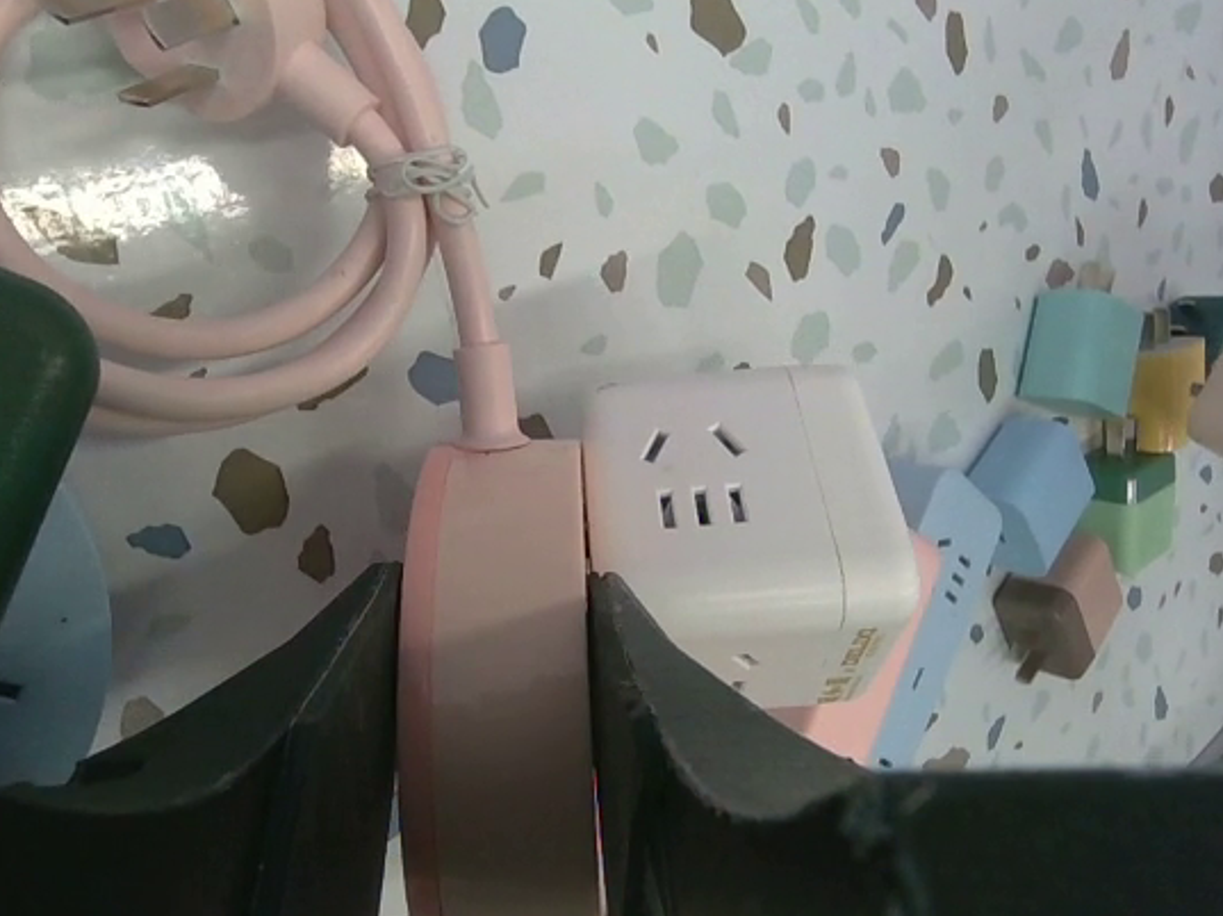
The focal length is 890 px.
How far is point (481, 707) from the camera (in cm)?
12.9
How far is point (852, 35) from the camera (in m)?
0.275
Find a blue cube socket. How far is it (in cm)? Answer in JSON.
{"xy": [1028, 470], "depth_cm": 31.6}
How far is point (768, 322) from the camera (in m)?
0.268
